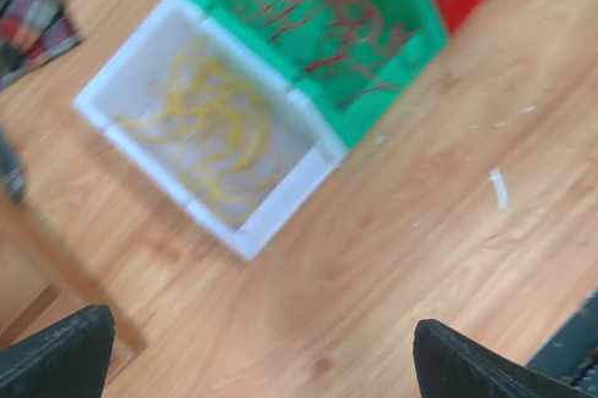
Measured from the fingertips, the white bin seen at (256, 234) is 27.2 cm away.
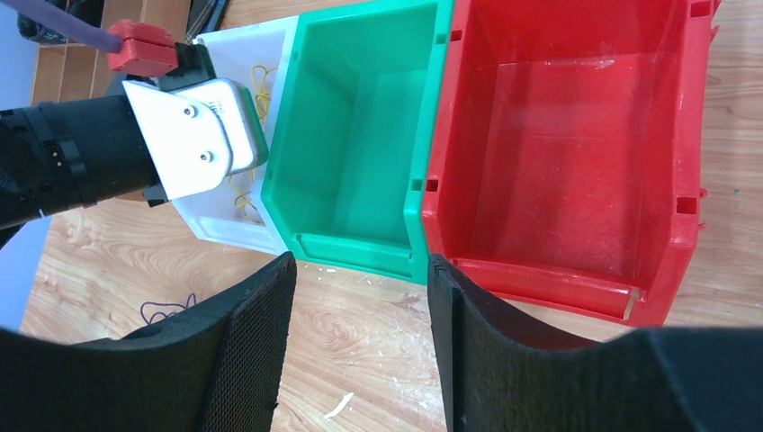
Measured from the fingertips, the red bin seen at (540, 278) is 11.5 cm away.
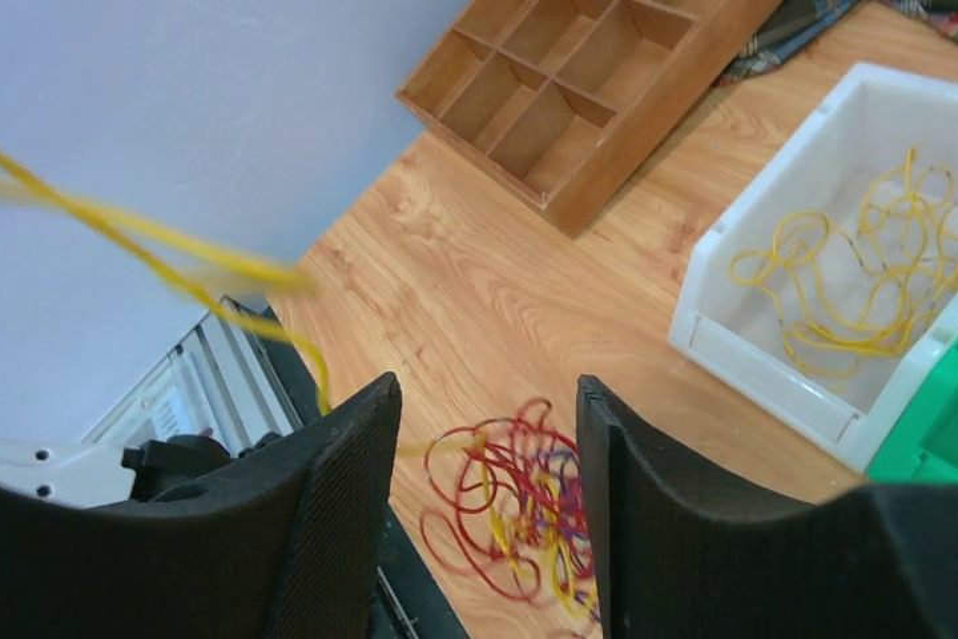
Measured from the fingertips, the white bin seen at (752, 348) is 20.3 cm away.
